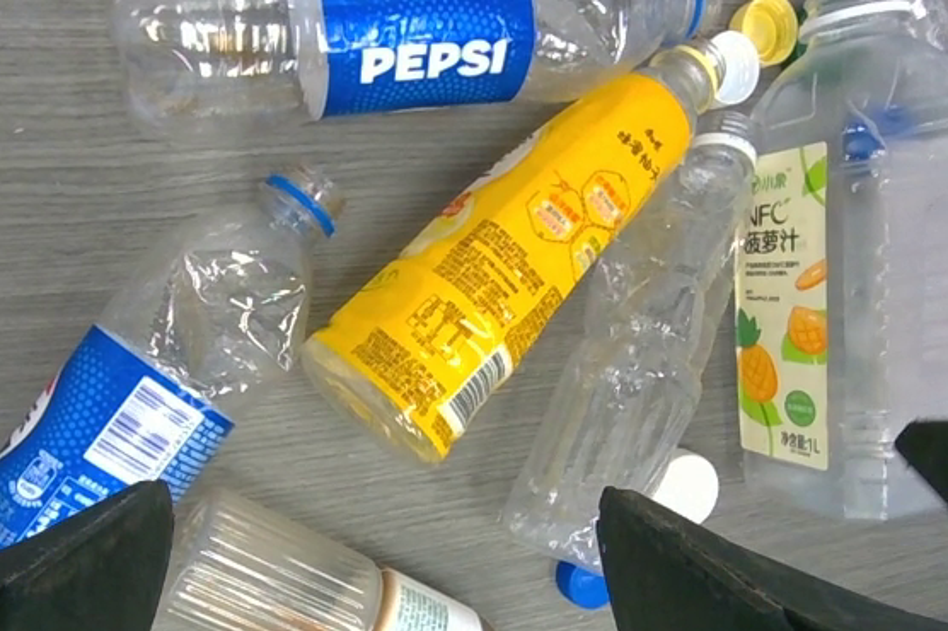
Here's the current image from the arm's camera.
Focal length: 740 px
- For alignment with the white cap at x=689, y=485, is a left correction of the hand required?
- No.
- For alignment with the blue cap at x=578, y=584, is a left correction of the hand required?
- No.
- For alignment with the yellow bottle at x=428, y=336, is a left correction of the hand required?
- No.
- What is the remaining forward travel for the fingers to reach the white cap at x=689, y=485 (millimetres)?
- Roughly 121 millimetres.
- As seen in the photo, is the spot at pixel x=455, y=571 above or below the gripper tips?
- In the photo, the spot at pixel x=455, y=571 is below the gripper tips.
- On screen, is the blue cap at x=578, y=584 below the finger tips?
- Yes.
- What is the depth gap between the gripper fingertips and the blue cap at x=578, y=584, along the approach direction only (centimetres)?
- Close to 8.0 centimetres.
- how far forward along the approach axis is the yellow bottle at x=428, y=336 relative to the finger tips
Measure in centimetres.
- Around 9.6 centimetres forward.
